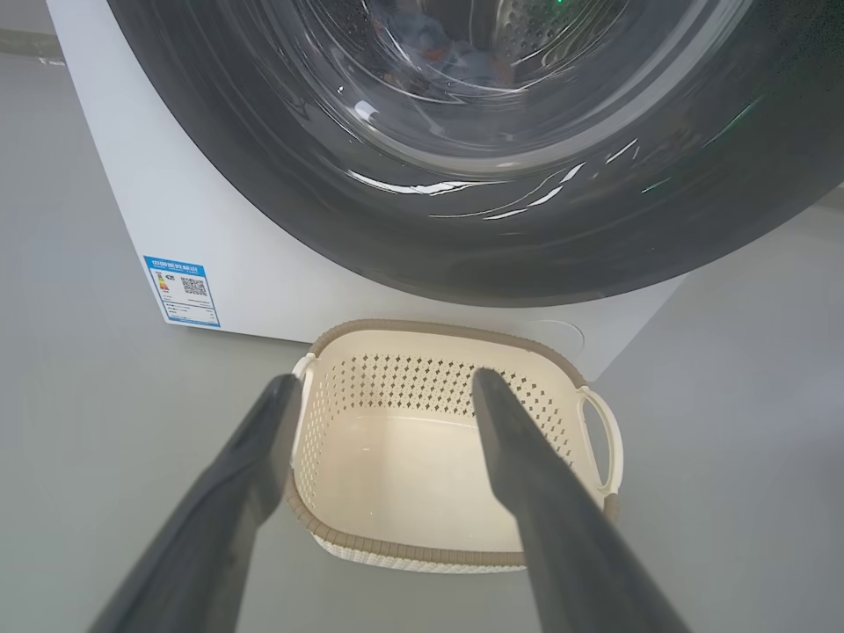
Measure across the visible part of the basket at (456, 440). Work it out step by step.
True size ≈ 21.7 cm
Edges: (448, 572), (464, 328)
Size in the image = √((464 - 448)² + (572 - 328)²) = 245 px
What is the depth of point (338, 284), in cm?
45.4
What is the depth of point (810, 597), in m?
0.430
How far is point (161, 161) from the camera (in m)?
0.358
